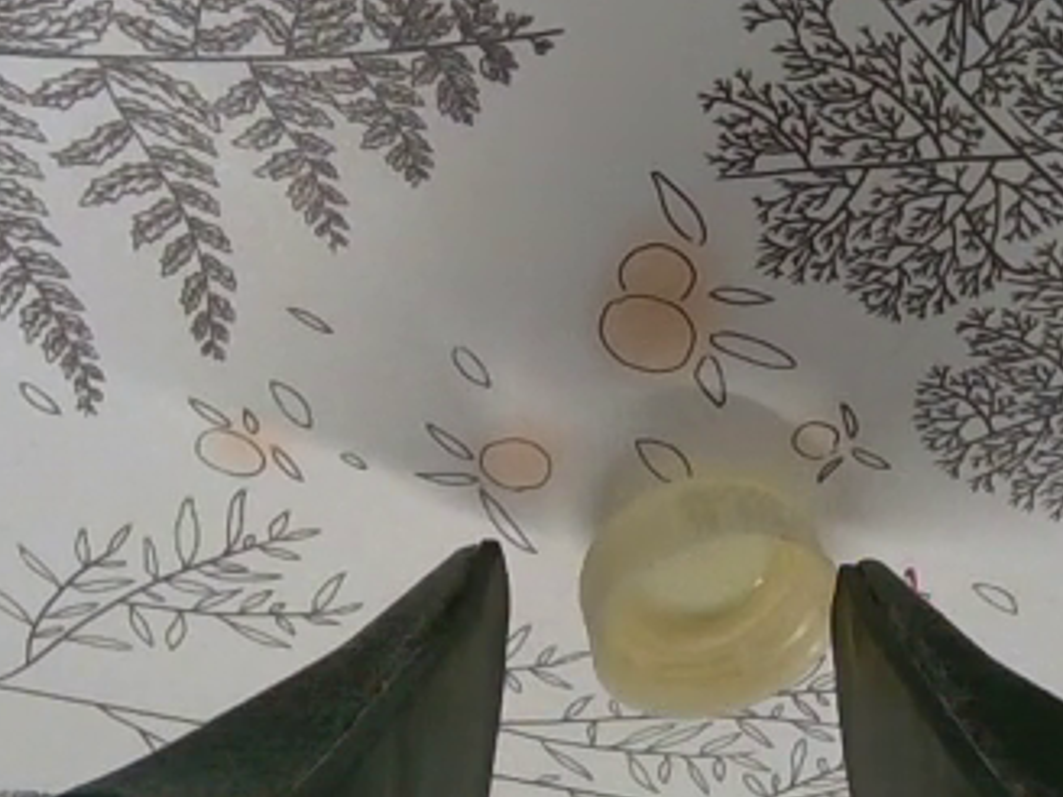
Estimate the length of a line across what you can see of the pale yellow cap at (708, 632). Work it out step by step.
Real size ≈ 3.0 cm
Edge pixels: (708, 477), (708, 717)
Apparent size = 717 − 477 = 240 px
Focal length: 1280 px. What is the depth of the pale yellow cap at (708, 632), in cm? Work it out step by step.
Distance = focal length × real size / apparent size = 1280 × 3.0 / 240 = 16.0 cm
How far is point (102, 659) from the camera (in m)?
0.17
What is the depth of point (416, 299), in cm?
14.0
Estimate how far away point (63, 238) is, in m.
0.14
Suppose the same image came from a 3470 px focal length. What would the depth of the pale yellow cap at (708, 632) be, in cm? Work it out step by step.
Distance = focal length × real size / apparent size = 3470 × 3.0 / 240 = 43.4 cm
